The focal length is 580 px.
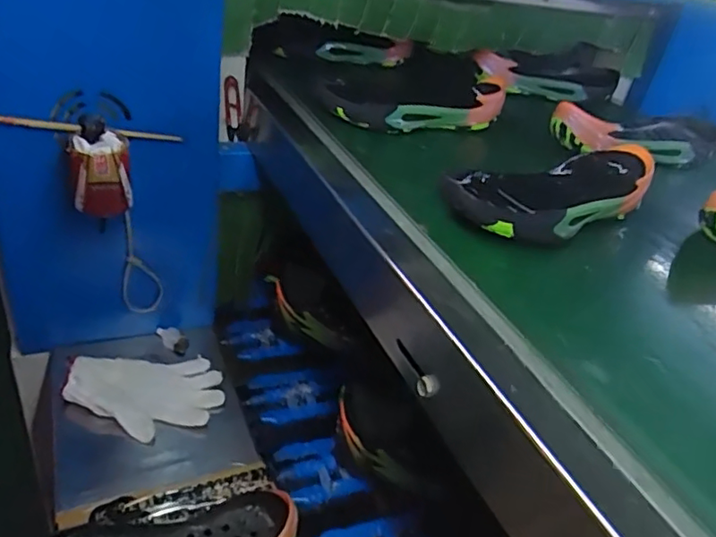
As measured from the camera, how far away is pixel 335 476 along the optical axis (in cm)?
77.7

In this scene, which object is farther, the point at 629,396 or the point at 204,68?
the point at 204,68

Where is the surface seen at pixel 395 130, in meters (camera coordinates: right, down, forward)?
(0.047, -0.174, 0.731)

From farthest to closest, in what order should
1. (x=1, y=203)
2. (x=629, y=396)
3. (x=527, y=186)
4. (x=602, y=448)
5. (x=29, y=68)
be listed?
(x=29, y=68), (x=1, y=203), (x=527, y=186), (x=629, y=396), (x=602, y=448)

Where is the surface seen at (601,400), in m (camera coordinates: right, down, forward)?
(0.161, 0.087, 0.384)

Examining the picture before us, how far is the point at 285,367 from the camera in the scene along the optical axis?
0.946m

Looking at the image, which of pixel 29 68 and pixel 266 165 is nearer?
pixel 266 165

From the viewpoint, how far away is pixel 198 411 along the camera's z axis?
2.563 feet

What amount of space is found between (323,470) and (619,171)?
0.525m

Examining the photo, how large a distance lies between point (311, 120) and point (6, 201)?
40.6 centimetres

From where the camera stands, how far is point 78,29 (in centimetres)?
89.5

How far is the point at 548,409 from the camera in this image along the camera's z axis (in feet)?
1.190

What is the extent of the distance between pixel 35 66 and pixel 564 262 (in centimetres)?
88.5

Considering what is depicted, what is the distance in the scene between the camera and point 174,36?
817 millimetres

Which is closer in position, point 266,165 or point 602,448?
point 602,448

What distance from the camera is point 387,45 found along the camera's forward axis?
0.934 meters

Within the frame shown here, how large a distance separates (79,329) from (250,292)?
274mm

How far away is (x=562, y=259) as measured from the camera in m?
0.548

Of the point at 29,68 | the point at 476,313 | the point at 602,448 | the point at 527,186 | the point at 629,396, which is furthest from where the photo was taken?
the point at 29,68

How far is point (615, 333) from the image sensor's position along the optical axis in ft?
1.472

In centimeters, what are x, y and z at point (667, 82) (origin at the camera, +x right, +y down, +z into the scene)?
(57.3, -34.4, 107.4)

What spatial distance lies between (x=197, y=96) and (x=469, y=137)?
0.387 meters

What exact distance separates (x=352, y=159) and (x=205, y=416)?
397 mm
